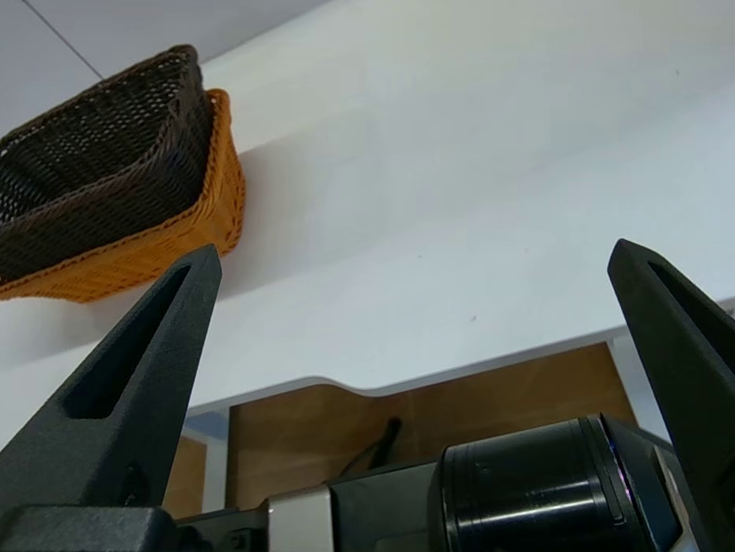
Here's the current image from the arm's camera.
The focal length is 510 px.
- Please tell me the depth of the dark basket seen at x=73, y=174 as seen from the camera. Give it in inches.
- 25 in.
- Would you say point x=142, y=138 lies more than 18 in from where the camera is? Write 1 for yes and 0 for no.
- 1
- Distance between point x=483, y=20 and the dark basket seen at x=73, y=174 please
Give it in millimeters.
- 534 mm or so.
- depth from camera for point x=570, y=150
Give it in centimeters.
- 43 cm or so.
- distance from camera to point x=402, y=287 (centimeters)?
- Maybe 42 cm.
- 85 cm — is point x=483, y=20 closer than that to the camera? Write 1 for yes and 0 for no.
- 1
